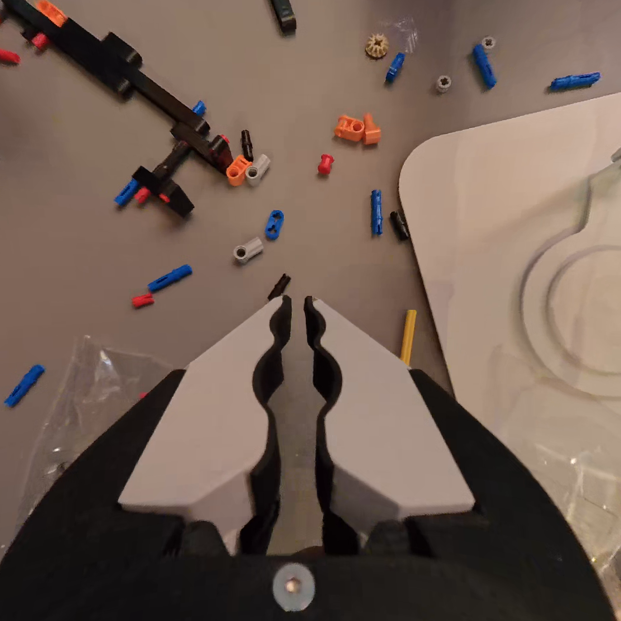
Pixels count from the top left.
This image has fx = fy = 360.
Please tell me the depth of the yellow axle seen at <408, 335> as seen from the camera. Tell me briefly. From the viewpoint of this photo, the yellow axle seen at <408, 335> is 19.0 cm away.
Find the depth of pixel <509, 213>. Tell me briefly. The distance from the camera to pixel <509, 213> is 20.2 cm.
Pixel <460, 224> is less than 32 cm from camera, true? yep
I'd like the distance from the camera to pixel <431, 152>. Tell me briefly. Pixel <431, 152> lies at roughly 20.7 cm from the camera.
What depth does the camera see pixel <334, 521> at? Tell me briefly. From the viewpoint of this photo, pixel <334, 521> is 17.7 cm away.
